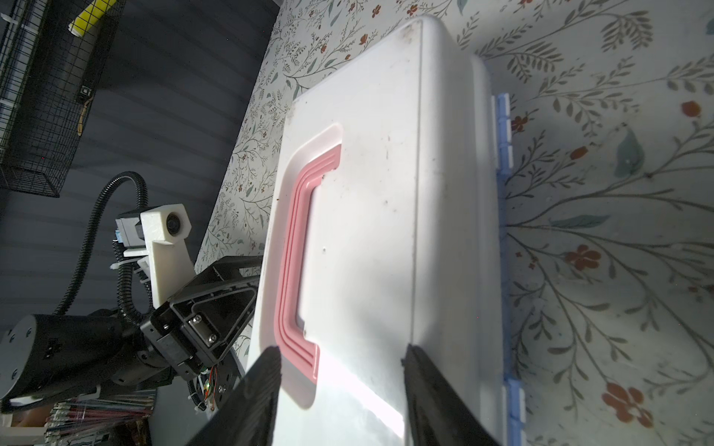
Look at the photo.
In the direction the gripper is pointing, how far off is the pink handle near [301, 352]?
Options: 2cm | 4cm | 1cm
4cm

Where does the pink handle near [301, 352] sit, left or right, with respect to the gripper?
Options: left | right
left

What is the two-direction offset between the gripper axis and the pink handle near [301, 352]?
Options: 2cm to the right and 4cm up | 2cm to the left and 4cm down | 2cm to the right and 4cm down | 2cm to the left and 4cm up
2cm to the left and 4cm down

